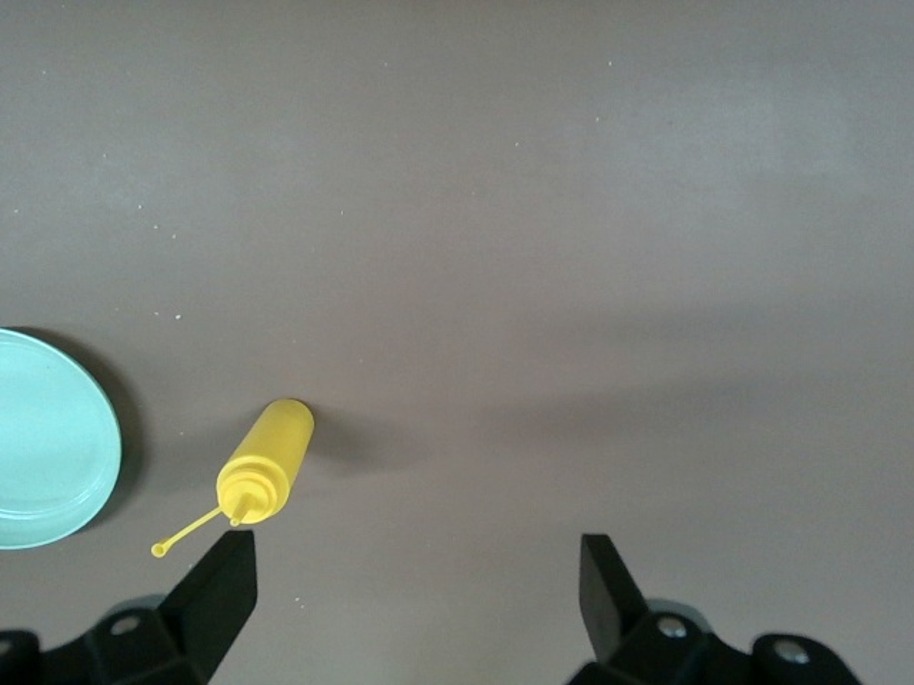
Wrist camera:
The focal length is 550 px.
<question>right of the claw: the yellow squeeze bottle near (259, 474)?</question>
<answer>nope</answer>
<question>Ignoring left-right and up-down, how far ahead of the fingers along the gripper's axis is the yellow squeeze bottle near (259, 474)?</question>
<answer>Around 7.7 in forward.</answer>
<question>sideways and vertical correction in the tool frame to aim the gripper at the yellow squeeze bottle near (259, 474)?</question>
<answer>Shift 4.7 in left and 1.9 in down.</answer>
